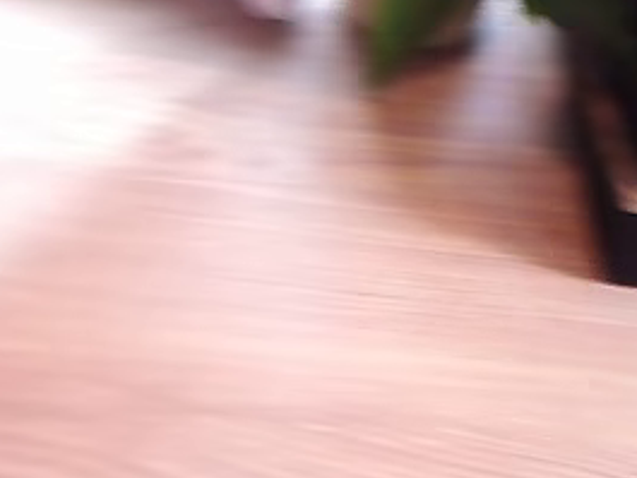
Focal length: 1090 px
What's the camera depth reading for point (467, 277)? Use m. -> 0.362
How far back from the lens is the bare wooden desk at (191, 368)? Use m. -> 0.327
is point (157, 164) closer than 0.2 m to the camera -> no
